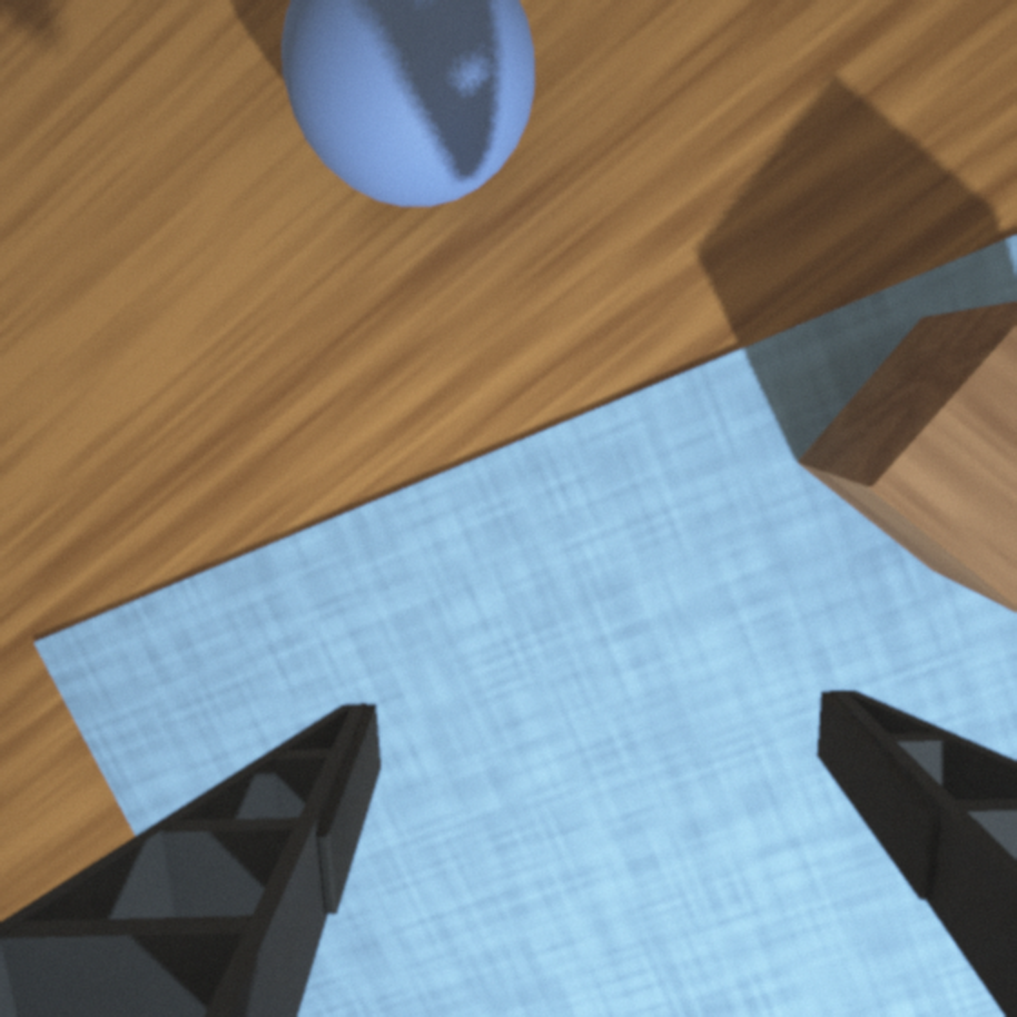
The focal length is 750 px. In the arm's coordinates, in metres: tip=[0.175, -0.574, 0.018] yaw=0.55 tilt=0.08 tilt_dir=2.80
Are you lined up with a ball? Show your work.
Ball: pixel (409, 91)
Going straight down, the gripper lands at: (575, 550)
Gap right in the image ≈ -0.032 m
Gap up in the image ≈ 0.105 m
Image right, in the arm's axes = (cos(yaw), sin(yaw)) = (cos(0.55), sin(0.55)) = (0.853, 0.523)
Image up, in the arm's axes = (-sin(yaw), cos(yaw)) = (-0.523, 0.853)
Move = gap right * image right + gap up * image up = -0.032 * (0.853, 0.523) + 0.105 * (-0.523, 0.853) = (-0.082, 0.073) m
Goal = tip + move = (0.175, -0.574) + (-0.082, 0.073) = (0.093, -0.501) m
Length of the move = sqrt((-0.082)^2 + 0.073^2) = 0.110 m
Lined up (within 0.02 m)? 0.110 >= 0.02, so no
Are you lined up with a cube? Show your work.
Cube: pixel (938, 449)
Going straight down, the gripper lands at: (575, 550)
Gap right in the image ≈ 0.075 m
Gap up in the image ≈ 0.031 m
Image right, in the arm's axes = (cos(yaw), sin(yaw)) = (cos(0.55), sin(0.55)) = (0.853, 0.523)
Image up, in the arm's axes = (-sin(yaw), cos(yaw)) = (-0.523, 0.853)
Move = gap right * image right + gap up * image up = 0.075 * (0.853, 0.523) + 0.031 * (-0.523, 0.853) = (0.048, 0.066) m
Goal = tip + move = (0.175, -0.574) + (0.048, 0.066) = (0.223, -0.508) m
Length of the move = sqrt(0.048^2 + 0.066^2) = 0.082 m
Lined up (within 0.02 m)? 0.082 >= 0.02, so no
